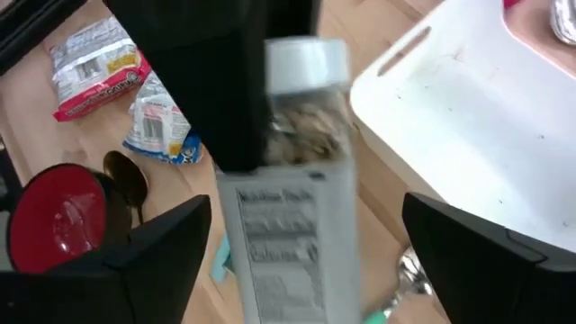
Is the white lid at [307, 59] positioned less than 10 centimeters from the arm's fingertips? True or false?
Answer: True.
